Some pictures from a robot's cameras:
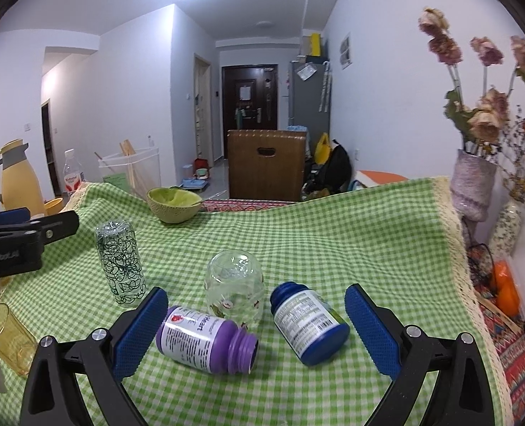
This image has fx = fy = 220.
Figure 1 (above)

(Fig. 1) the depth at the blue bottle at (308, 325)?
19.1 centimeters
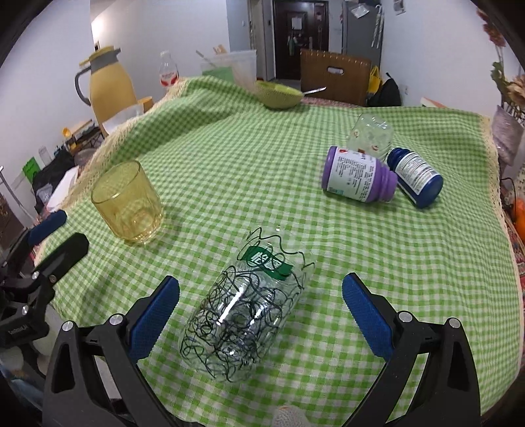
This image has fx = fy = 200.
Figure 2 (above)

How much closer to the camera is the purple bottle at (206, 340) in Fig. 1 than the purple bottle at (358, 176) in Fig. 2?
4.9 centimeters
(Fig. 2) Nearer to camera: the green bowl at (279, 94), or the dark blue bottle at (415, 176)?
The dark blue bottle
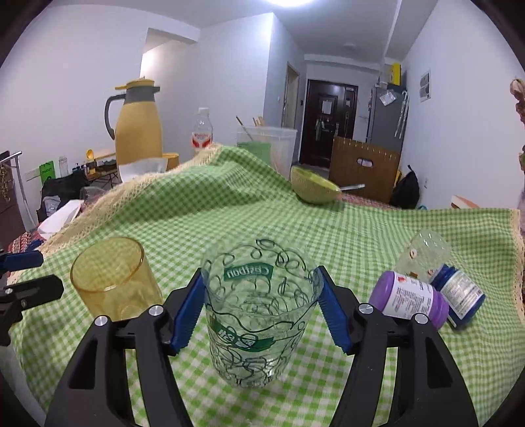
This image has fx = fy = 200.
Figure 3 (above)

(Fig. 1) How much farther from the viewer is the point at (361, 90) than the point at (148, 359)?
123.7 centimeters
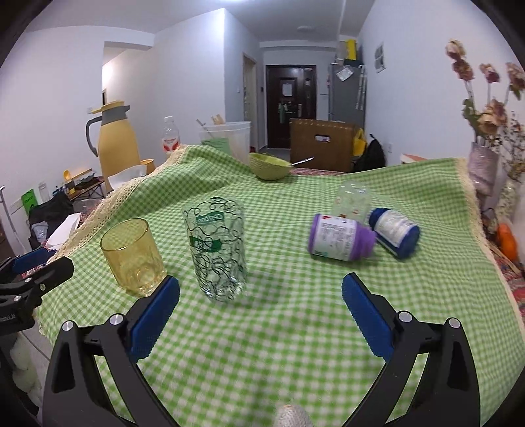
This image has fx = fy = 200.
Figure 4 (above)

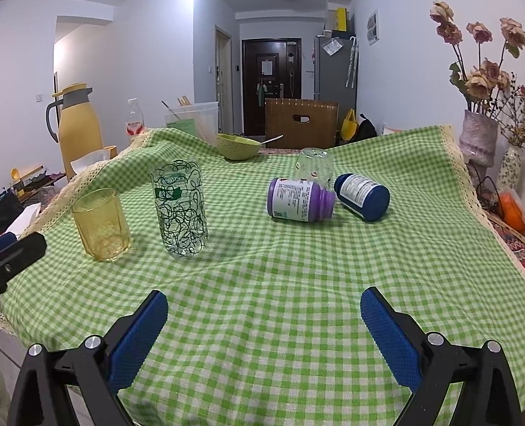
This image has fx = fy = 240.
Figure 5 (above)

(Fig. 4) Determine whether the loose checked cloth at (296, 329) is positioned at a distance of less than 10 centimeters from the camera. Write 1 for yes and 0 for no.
0
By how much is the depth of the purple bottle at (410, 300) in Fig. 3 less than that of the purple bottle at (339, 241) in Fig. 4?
11.3 centimeters
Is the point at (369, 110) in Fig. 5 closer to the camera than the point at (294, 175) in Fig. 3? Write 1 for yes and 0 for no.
0
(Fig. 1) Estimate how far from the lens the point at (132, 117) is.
230.8 centimeters
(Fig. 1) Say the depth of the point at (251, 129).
449.5 centimeters
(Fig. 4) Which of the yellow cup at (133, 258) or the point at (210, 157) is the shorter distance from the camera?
The yellow cup at (133, 258)
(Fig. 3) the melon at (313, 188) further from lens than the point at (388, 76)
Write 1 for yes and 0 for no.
0
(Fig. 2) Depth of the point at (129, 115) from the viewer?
38.8 centimeters
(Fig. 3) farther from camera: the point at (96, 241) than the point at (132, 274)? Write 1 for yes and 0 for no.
1
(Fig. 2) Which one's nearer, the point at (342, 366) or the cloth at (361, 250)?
The point at (342, 366)
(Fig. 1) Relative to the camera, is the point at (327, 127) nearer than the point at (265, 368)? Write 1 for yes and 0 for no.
0
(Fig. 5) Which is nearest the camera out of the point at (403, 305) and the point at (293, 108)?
The point at (403, 305)
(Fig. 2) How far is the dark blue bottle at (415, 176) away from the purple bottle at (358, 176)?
10.5 centimeters
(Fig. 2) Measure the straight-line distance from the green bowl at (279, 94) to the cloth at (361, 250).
42.2 centimeters
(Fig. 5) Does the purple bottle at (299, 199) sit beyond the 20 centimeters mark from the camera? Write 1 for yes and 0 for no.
1
